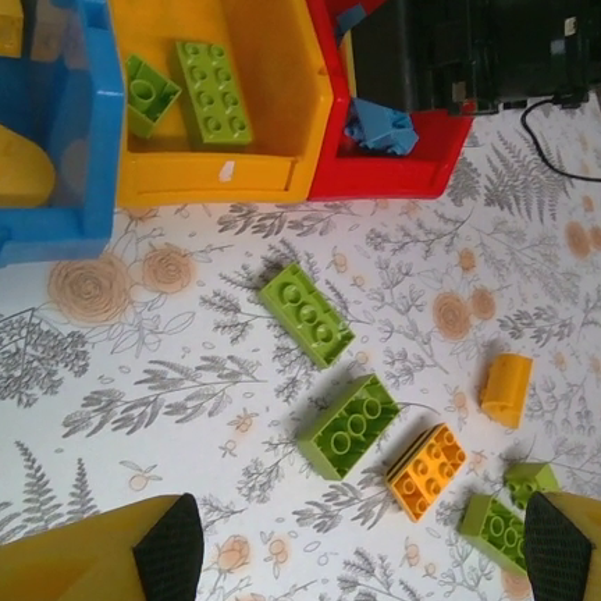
Question: Question for the scene: gripper goes 10 cm ahead in its facing direction — is the white sticker at [226, 169] still beyond it?
Answer: yes

Question: Give the lateral move that would center the gripper on the white sticker at [226, 169].
Answer: Lining my fingers up with the white sticker at [226, 169] takes a sideways move of 7.2 cm to the left.

Question: How far up or down in the gripper frame must the TCP shift to be aligned with the white sticker at [226, 169]?
Answer: Looking through the wrist camera, the vertical separation between the gripper's forward line and the white sticker at [226, 169] is 1.8 cm up.

